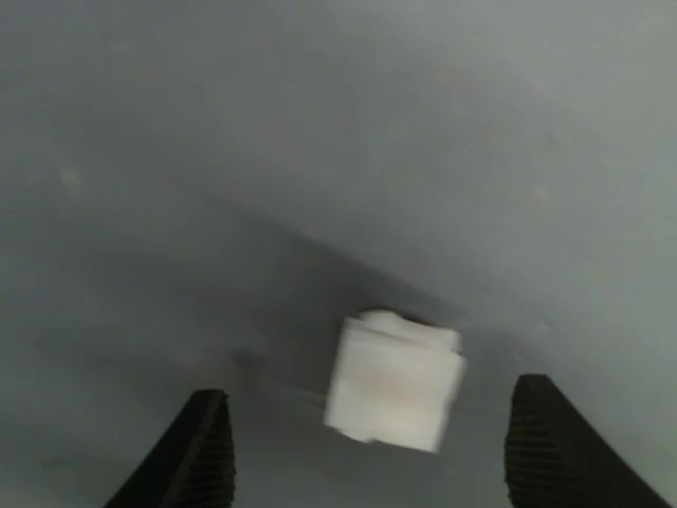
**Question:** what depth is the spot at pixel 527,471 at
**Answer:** 0.106m

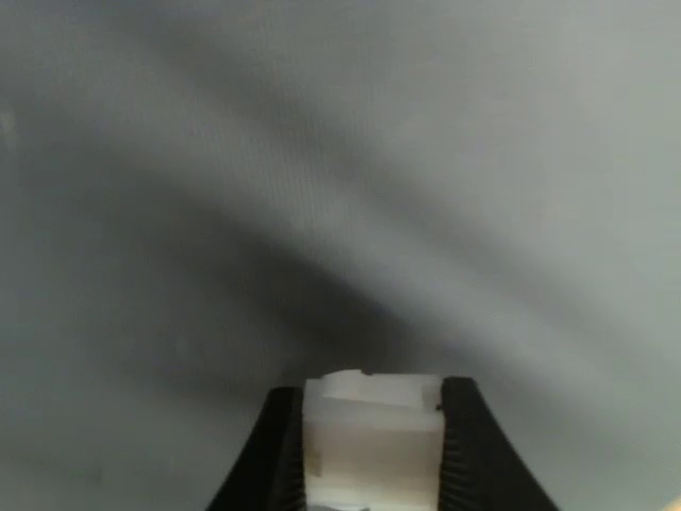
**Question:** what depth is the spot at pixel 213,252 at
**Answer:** 0.121m

